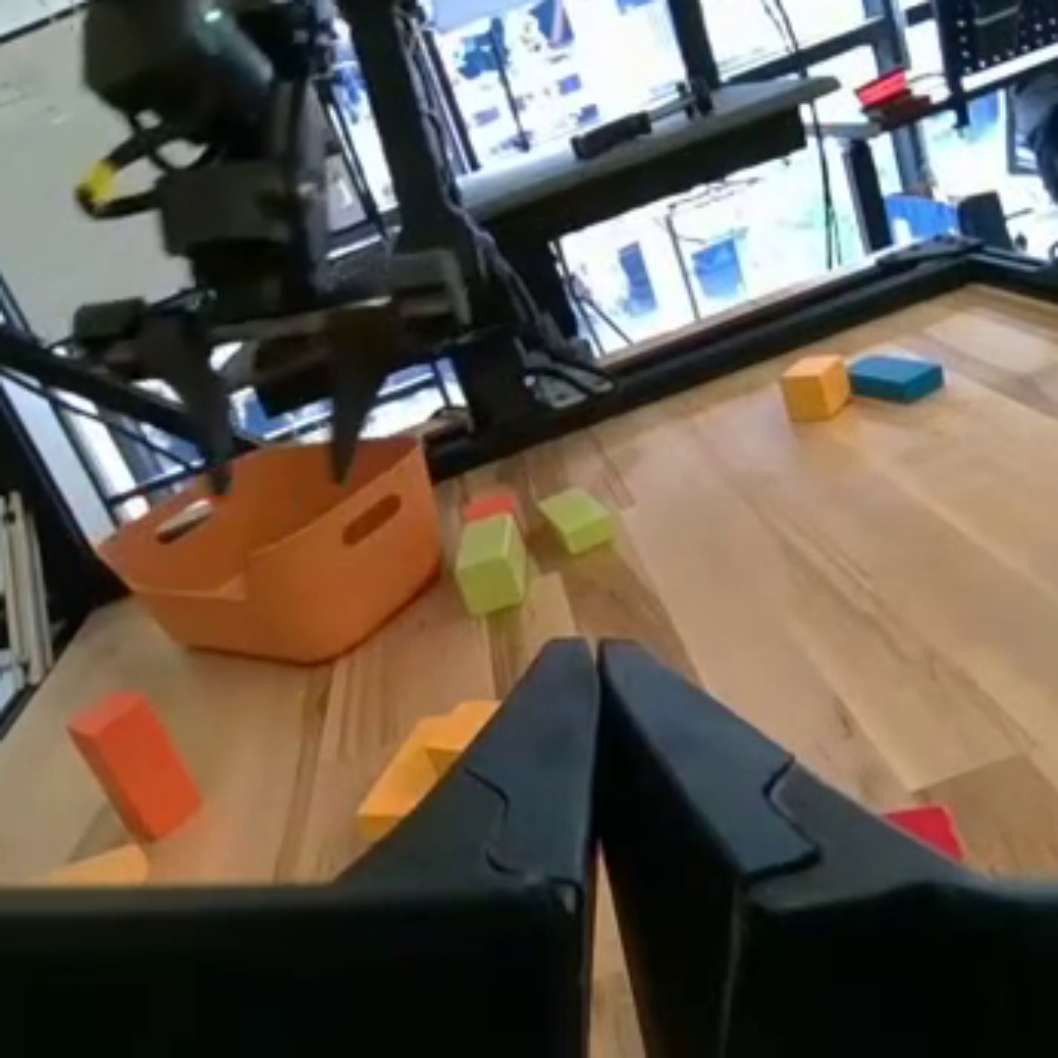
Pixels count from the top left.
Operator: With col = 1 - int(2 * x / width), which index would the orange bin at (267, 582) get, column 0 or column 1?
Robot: column 1
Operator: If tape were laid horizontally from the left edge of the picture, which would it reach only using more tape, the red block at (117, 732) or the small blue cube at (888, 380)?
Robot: the small blue cube
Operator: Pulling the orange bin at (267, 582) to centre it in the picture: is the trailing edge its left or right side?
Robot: left
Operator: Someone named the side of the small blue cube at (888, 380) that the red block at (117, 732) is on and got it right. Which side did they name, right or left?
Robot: left
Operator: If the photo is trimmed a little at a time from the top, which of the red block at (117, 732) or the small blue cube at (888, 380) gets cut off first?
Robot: the small blue cube
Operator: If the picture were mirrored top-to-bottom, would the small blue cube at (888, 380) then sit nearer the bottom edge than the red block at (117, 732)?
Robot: yes
